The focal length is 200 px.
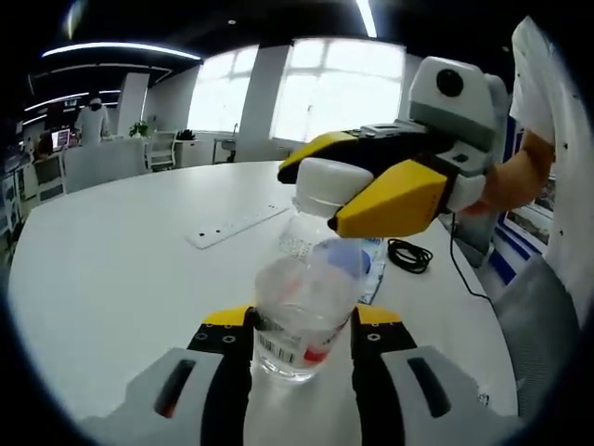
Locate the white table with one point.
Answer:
[121, 269]

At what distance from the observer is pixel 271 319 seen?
0.300ft

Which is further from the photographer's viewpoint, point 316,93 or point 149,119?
point 149,119

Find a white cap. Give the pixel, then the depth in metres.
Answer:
[317,178], 0.072 metres

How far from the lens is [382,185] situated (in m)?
0.063

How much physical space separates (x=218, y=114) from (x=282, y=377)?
4.001 m

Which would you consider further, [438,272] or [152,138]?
[152,138]

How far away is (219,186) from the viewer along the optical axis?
0.603m

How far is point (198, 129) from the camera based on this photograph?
3368mm

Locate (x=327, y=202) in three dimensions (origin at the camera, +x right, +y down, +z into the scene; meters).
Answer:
(0.009, -0.007, 0.073)

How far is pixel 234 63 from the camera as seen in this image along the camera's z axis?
2.650 meters

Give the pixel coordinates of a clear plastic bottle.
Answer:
(312,280)

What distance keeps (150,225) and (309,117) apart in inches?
104.84

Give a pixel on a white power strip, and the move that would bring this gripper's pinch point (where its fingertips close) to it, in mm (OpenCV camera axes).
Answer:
(236, 227), offset (-130, -39, 252)

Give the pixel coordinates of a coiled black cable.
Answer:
(407,254)

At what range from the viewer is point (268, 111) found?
2.630 metres

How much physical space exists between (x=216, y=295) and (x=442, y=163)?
9.70 inches

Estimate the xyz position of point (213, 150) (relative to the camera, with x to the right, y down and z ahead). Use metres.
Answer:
(-1.396, -1.132, 2.726)

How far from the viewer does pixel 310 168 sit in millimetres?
74

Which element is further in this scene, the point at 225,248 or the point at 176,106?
the point at 176,106

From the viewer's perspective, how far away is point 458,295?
0.916 feet

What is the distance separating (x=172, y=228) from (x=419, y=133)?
0.396 m
